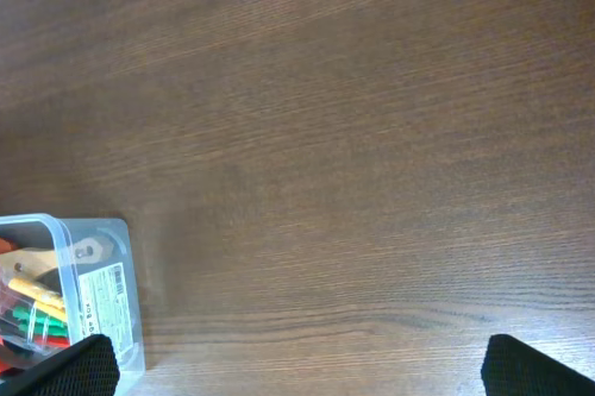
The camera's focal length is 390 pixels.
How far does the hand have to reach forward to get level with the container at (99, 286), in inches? About 7.6 inches along the axis.
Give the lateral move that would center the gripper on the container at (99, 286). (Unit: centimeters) For the container at (99, 286): 16.4 centimeters left.
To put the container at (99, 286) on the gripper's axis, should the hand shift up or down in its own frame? You'd move down.
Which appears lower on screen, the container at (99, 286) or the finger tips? The finger tips are lower in the frame.
